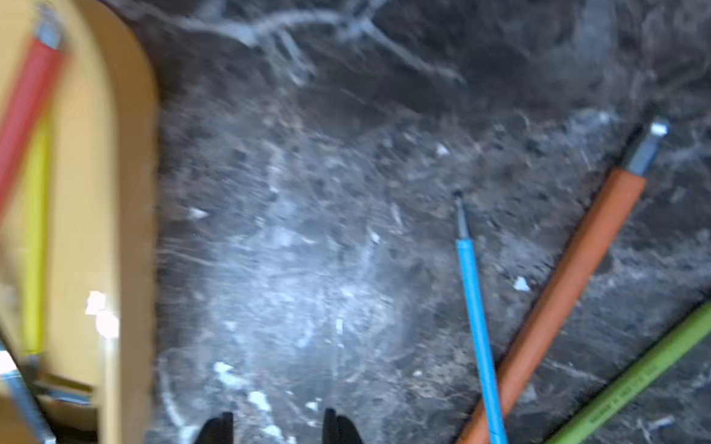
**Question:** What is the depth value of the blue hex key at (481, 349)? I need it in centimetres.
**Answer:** 21.0cm

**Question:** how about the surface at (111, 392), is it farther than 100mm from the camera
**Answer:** Yes

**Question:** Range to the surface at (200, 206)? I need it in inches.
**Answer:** 7.6in

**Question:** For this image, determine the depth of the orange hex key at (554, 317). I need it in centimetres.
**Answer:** 20.4cm

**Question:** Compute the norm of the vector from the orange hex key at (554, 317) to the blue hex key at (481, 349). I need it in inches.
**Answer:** 1.3in

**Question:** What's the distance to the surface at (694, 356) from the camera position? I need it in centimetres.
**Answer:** 22.3cm

